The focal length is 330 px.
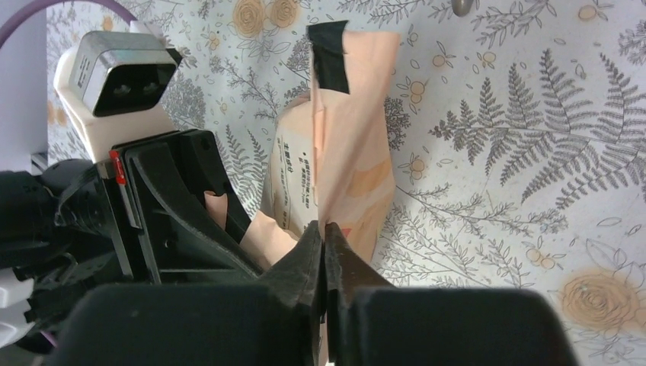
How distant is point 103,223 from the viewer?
0.686 feet

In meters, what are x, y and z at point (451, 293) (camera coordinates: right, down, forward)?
(0.013, 0.011, 0.033)

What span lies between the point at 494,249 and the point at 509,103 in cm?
10.8

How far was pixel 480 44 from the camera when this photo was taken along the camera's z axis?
227mm

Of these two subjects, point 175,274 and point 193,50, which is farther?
point 193,50

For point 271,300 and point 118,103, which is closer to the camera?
point 271,300

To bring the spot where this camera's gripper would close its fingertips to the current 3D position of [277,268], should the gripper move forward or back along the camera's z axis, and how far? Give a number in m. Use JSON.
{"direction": "back", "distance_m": 0.060}

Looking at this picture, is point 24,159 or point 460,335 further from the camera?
point 24,159

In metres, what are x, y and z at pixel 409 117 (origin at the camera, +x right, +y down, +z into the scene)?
(0.066, -0.055, 0.260)

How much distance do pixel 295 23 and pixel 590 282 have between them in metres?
0.305

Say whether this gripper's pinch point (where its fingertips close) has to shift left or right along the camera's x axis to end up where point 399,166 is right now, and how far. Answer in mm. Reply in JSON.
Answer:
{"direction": "right", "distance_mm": 61}

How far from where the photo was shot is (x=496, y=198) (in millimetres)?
242

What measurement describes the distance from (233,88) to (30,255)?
21.7cm

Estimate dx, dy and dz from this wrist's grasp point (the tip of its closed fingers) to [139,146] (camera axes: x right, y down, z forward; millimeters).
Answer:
(-106, -42, 38)

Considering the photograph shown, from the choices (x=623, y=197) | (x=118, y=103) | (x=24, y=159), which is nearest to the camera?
(x=118, y=103)

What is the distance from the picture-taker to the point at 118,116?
0.192m

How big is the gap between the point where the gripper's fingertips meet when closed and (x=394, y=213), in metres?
0.145

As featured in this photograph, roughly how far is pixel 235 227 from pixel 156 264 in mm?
51

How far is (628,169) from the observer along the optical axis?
7.99 inches

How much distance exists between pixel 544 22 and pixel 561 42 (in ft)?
0.054

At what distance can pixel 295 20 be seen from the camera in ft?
0.954

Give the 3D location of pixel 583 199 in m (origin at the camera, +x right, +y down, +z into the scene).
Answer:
(0.171, 0.008, 0.217)

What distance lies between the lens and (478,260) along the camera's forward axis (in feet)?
0.843

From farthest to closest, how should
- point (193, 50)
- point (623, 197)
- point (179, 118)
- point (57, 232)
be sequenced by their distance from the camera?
1. point (179, 118)
2. point (193, 50)
3. point (57, 232)
4. point (623, 197)

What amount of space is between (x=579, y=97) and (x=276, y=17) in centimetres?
24.6

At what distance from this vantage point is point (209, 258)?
195 mm

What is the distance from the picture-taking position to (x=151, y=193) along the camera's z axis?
0.191 meters
